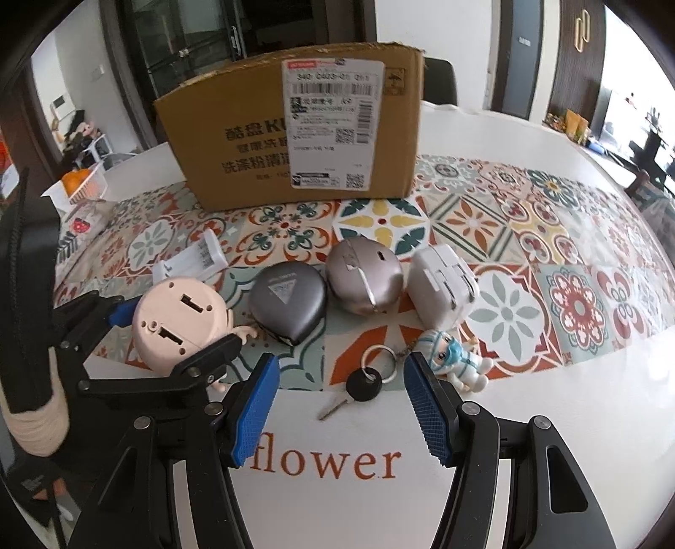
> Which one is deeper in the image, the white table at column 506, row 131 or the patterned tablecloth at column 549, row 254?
The white table sits farther back.
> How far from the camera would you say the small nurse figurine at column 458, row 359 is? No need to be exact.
That's 13 centimeters.
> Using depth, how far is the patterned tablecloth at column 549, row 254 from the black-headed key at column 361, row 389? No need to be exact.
Close to 23 centimeters.
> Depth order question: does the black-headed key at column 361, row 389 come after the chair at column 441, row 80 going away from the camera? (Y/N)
N
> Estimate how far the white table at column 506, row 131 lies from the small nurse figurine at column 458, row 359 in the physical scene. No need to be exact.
Straight line: 52 centimeters.
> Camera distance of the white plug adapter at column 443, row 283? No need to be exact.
14 centimeters from the camera.
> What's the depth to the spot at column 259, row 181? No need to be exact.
That's 23 centimeters.
